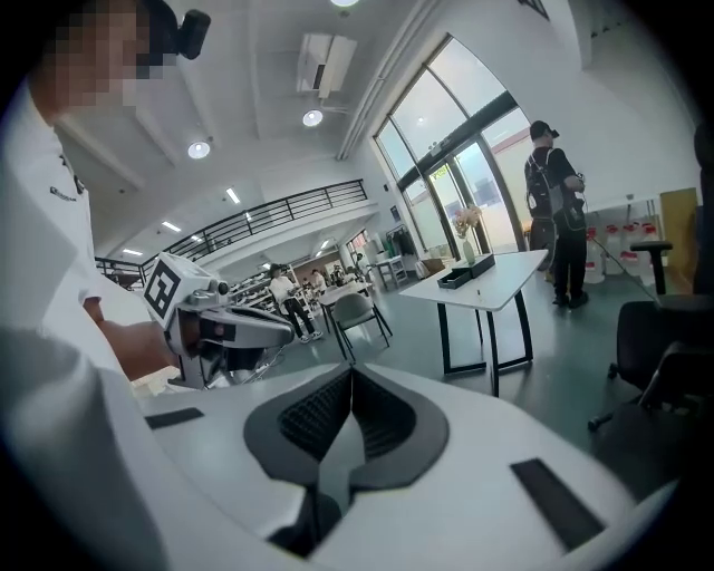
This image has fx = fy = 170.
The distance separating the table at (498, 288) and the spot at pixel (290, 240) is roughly 16.2 feet.
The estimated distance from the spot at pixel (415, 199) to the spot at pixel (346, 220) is 6.9 feet.
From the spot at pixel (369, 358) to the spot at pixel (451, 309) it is 4.2 feet.
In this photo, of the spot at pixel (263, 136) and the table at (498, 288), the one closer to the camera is the table at (498, 288).
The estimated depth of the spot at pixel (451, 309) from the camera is 7.0 feet.
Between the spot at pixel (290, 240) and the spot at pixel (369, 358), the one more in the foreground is the spot at pixel (369, 358).
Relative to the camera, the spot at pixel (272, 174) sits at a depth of 14.7 feet.
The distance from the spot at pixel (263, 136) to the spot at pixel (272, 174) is 4.9 feet.
